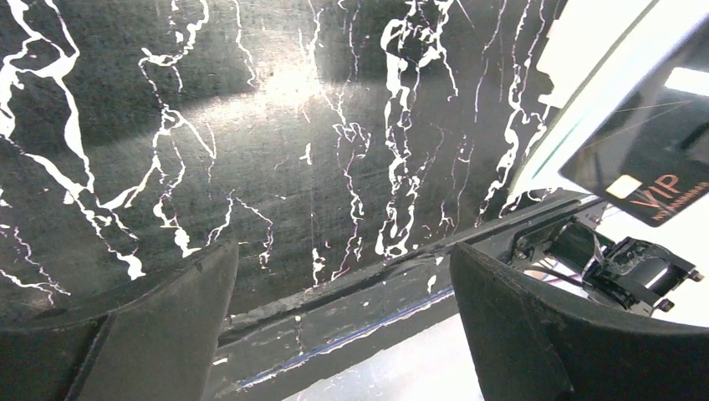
Between the point at <296, 147> and the point at <450, 131>, the object deeper in the scene is the point at <450, 131>.
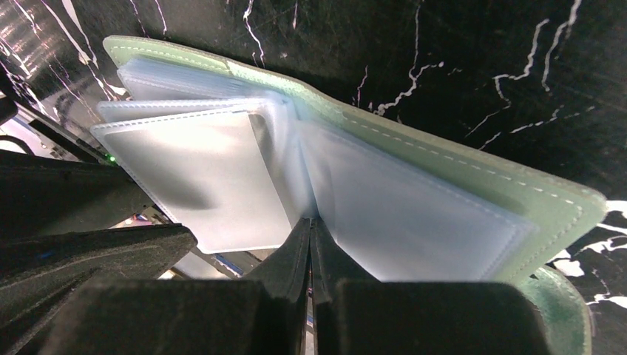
Between the point at <427, 106> and the point at <174, 121>, the object deeper in the scene is the point at <174, 121>.
